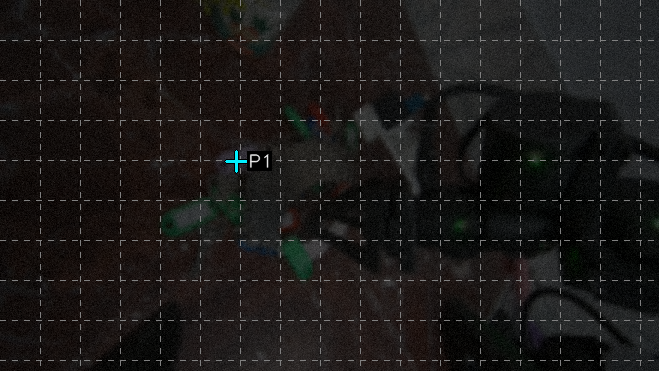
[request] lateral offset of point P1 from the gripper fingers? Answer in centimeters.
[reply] left: 7.4 cm
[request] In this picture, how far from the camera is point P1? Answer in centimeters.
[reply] 27.1 cm
